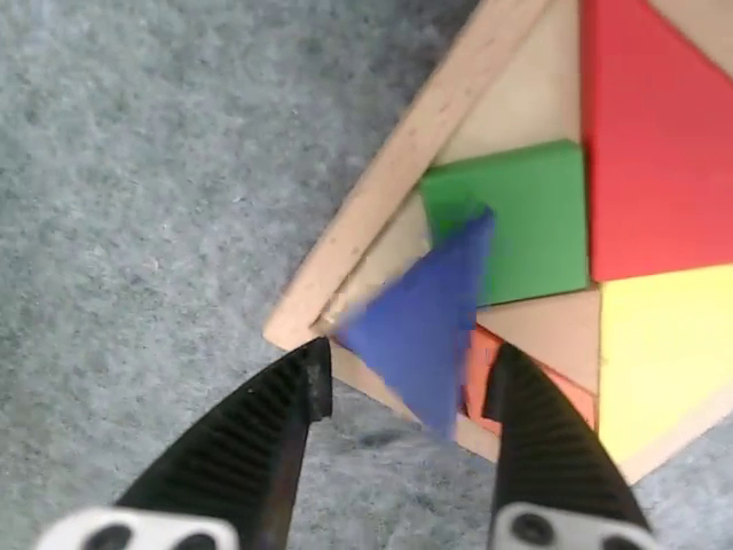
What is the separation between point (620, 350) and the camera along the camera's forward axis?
14.3 cm

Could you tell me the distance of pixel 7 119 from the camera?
0.402 feet

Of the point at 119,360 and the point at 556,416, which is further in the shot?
the point at 119,360

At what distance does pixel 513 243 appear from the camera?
0.412 ft

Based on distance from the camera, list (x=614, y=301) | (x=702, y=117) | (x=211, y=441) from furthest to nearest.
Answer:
(x=614, y=301), (x=702, y=117), (x=211, y=441)

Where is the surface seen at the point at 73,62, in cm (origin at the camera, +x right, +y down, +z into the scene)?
(-6.9, -4.8, 11.7)

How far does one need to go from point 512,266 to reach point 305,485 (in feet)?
0.348

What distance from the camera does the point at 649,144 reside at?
11.6cm

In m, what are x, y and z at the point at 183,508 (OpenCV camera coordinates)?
(-0.029, 0.035, 0.079)

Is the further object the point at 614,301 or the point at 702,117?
the point at 614,301

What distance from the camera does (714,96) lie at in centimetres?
11.3

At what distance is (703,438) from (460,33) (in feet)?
0.492

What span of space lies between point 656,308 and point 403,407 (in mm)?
75

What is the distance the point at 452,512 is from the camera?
18.4 cm

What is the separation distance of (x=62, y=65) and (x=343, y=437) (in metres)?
0.127

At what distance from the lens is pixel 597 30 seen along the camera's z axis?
10.6 centimetres

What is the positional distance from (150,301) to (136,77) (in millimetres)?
59

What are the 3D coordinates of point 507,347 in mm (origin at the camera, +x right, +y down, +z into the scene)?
(34, 19, 134)

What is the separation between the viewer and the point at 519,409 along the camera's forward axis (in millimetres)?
104

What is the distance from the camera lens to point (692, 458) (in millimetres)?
174

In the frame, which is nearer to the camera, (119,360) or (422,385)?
(422,385)

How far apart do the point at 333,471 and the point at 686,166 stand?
13.7 cm

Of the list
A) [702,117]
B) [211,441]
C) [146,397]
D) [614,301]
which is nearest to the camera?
[211,441]
